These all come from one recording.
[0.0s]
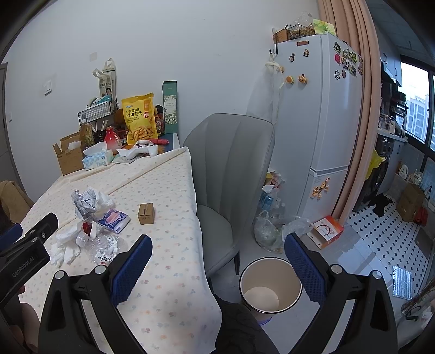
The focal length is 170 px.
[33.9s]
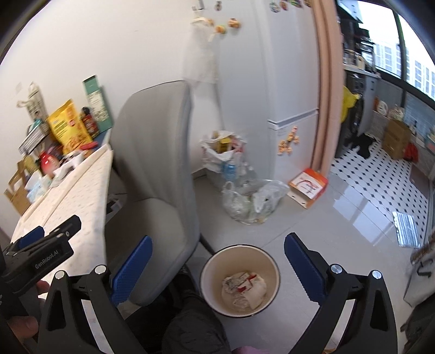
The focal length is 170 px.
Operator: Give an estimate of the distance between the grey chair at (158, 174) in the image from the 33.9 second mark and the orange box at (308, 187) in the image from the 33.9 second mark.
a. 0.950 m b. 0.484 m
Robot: a
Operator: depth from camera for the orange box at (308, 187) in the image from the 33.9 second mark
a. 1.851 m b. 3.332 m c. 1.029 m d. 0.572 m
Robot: c
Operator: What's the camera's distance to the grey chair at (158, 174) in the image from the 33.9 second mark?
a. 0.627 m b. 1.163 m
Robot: a
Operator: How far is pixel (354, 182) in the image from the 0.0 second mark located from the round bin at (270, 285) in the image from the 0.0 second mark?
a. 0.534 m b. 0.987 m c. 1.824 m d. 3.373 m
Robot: b
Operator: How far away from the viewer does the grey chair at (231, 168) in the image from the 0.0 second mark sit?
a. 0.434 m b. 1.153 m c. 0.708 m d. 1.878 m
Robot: c
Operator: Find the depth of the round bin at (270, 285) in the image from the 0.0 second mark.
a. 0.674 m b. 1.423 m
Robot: a
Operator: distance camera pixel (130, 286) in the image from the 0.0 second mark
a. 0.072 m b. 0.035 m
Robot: a
